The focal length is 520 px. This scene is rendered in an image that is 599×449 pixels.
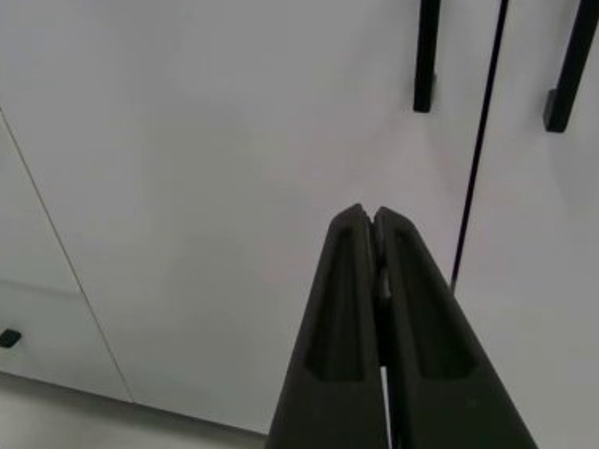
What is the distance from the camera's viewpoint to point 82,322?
0.61 metres

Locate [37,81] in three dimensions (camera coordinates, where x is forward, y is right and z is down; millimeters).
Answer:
(409, -197, -108)

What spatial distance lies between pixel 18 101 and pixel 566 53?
39.5cm

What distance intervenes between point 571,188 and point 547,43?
9.5 cm

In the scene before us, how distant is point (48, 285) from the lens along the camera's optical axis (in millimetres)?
579

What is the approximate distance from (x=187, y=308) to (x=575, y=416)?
1.236ft

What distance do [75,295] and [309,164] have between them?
1.116 feet

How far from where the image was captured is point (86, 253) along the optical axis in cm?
52.1

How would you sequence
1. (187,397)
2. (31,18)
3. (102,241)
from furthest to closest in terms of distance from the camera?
(187,397) > (102,241) > (31,18)

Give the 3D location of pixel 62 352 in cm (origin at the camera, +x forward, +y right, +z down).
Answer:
(66.5, -29.4, 16.1)

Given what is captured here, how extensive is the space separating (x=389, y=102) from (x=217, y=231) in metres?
0.19

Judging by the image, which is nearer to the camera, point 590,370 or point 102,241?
point 590,370

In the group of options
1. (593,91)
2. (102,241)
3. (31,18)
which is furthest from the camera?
(102,241)

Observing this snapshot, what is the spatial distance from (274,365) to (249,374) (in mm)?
41

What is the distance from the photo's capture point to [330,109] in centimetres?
34.1

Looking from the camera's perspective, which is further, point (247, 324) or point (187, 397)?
point (187, 397)

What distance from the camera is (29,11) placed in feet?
1.22

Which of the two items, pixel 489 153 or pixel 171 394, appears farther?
pixel 171 394

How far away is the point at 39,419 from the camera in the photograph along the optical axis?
798 mm

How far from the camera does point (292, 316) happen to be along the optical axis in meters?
0.48

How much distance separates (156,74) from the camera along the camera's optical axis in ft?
1.21

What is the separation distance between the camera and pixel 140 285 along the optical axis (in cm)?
52.6

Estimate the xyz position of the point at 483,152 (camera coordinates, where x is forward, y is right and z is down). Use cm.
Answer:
(32.4, 11.7, -4.6)
